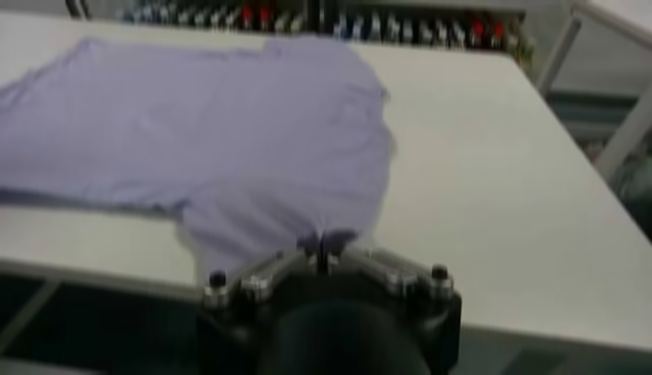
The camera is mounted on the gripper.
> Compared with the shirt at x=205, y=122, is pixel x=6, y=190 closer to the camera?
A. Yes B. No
A. Yes
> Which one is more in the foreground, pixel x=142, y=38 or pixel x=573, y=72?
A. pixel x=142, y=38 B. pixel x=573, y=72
A. pixel x=142, y=38
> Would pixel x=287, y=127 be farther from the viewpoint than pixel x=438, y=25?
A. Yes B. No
B. No
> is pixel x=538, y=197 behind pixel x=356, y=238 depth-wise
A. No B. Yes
B. Yes
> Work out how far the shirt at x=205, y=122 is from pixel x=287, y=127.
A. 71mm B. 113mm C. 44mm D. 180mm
B. 113mm
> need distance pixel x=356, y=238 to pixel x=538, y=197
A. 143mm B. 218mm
B. 218mm
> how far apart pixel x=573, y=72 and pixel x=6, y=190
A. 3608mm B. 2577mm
B. 2577mm
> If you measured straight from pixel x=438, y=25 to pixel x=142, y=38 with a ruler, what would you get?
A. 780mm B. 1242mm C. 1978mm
B. 1242mm
